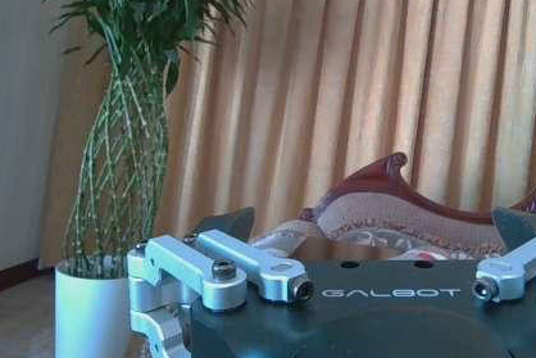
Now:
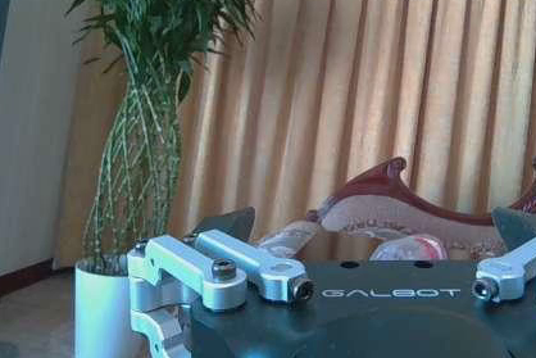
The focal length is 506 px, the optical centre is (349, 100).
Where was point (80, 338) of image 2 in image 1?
[60, 344]
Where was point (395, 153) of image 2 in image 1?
[395, 148]
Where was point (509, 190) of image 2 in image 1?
[515, 187]
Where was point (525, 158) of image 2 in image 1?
[531, 154]
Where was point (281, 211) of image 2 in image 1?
[275, 209]
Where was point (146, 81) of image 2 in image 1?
[131, 72]
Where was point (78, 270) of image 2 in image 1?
[59, 272]
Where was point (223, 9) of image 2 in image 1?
out of view
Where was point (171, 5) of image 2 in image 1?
out of view
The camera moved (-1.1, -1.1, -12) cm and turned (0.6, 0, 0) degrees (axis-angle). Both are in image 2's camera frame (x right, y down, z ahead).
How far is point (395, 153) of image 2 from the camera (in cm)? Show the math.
In image 1: (395, 148)
Lens distortion: small
Without the rotation = (395, 148) rotated by (-0.6, 0, 0) degrees = (395, 153)
Disparity in x = 395 - 395 = 0 px, too small to triangulate
Estimated depth ≈ 255.3 cm
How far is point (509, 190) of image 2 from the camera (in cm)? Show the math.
In image 1: (515, 187)
Lens distortion: small
Without the rotation = (515, 187) rotated by (-0.6, 0, 0) degrees = (515, 192)
Disparity in x = 515 - 509 = 6 px, too small to triangulate
Estimated depth ≈ 244.7 cm
